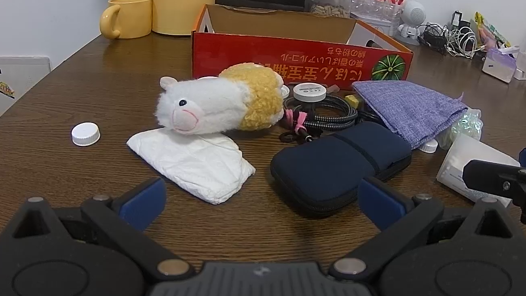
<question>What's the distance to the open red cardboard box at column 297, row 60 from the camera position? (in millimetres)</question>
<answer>405 millimetres.</answer>
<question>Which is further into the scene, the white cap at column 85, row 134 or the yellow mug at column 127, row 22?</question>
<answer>The yellow mug.</answer>
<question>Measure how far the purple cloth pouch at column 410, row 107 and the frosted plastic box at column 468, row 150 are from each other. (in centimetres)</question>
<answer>9.8 centimetres.</answer>
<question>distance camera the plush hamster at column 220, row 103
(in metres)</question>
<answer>0.258 metres.</answer>
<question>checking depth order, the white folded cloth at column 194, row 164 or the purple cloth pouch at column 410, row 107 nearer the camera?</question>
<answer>The white folded cloth.</answer>
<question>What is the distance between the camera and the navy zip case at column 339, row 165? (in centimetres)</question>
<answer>23.1 centimetres.</answer>
